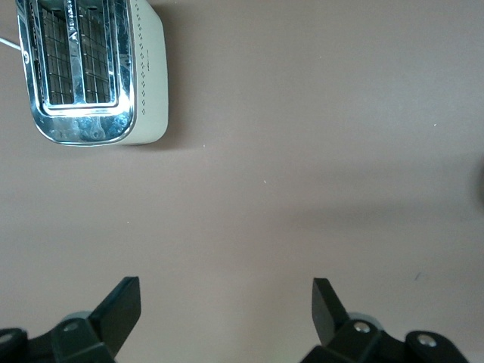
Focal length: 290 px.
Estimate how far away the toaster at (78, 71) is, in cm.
42.9
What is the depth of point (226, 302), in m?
0.626
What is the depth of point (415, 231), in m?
0.588
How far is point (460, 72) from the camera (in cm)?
54.3
